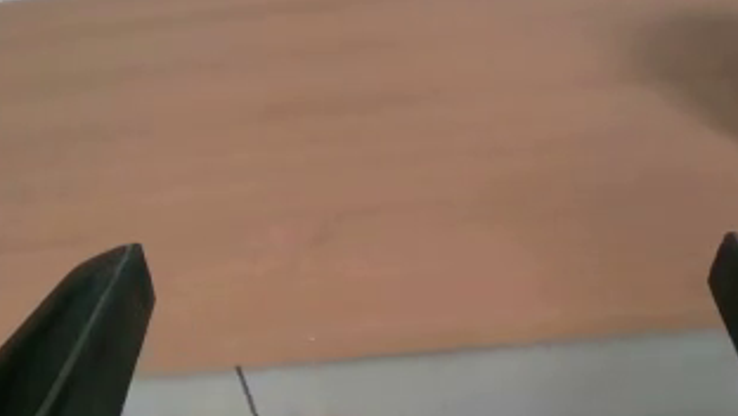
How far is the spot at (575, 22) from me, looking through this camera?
The spot at (575, 22) lies at roughly 724 mm from the camera.

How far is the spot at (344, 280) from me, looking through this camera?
The spot at (344, 280) lies at roughly 466 mm from the camera.

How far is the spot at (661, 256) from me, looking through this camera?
The spot at (661, 256) lies at roughly 455 mm from the camera.

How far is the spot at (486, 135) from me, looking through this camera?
The spot at (486, 135) lies at roughly 582 mm from the camera.

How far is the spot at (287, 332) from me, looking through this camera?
The spot at (287, 332) lies at roughly 434 mm from the camera.

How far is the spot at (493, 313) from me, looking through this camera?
The spot at (493, 313) lies at roughly 431 mm from the camera.

